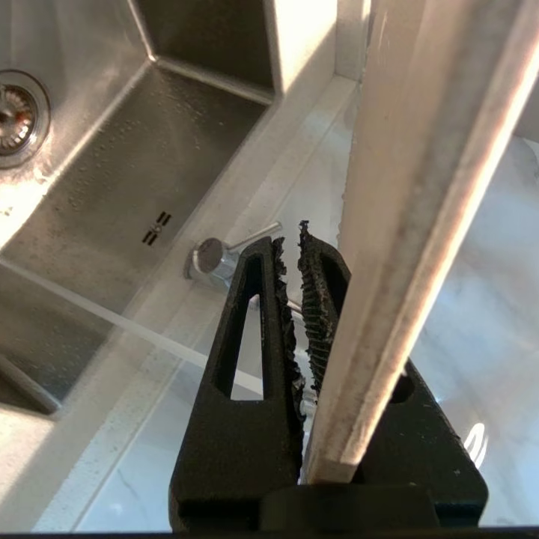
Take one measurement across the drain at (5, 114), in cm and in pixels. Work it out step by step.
Physical span ≈ 11.2 cm
Edges: (5, 70), (5, 167)
Apparent span = 167 - 70 = 97 px
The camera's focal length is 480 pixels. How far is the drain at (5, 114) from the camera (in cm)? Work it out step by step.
Distance from the camera = focal length · physical span / apparent span = 480 · 11.2 / 97 = 55.4 cm
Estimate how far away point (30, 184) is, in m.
0.626
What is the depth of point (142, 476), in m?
0.592
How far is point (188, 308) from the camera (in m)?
0.633
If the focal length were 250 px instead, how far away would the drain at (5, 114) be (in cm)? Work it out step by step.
Distance from the camera = focal length · physical span / apparent span = 250 · 11.2 / 97 = 28.9 cm
